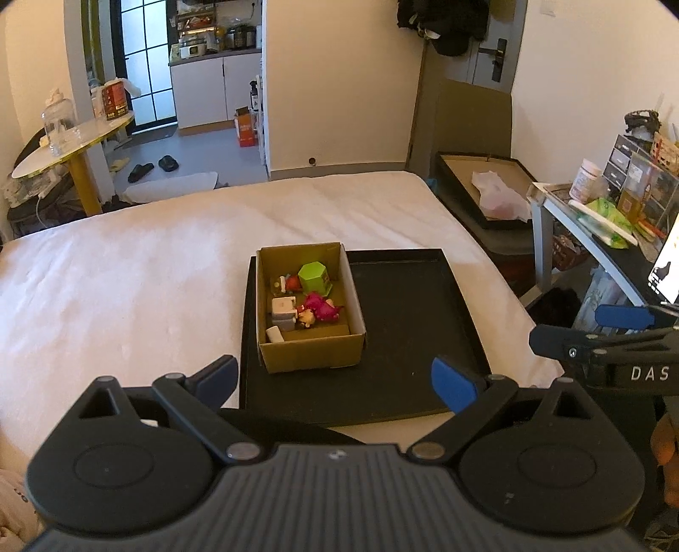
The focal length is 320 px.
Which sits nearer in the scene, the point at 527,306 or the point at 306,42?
the point at 527,306

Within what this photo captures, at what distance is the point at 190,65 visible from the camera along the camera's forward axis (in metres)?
2.099

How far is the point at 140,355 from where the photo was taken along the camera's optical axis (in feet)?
1.612

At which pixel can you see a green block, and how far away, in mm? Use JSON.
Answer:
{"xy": [315, 276], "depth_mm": 559}

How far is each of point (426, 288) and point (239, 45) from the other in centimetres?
302.5

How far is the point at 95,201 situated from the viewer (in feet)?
3.290

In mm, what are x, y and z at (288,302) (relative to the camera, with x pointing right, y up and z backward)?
(-82, -34, -538)

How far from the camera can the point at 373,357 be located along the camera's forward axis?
20.71 inches

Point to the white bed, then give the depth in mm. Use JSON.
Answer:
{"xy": [127, 289], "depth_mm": 607}

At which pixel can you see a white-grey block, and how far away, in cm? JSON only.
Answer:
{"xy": [283, 309], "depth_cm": 52.2}

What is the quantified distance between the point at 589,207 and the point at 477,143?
0.669m

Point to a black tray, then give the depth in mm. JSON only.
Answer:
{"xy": [408, 323], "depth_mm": 579}

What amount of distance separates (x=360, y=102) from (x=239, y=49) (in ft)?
5.439

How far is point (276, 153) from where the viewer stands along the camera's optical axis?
1812 mm

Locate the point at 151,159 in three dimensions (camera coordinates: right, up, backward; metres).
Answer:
(-1.585, 1.058, -2.217)

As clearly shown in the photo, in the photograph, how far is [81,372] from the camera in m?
0.446

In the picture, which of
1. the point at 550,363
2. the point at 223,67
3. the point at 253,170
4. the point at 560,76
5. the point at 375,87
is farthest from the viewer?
the point at 223,67

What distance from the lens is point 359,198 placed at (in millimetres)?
891

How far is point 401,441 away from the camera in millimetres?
422

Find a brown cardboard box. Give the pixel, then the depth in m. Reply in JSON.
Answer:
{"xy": [312, 355], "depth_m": 0.454}

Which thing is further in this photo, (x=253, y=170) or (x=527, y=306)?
(x=253, y=170)

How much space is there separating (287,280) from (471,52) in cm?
145.5

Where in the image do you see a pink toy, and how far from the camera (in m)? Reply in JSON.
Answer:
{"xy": [319, 307], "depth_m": 0.550}
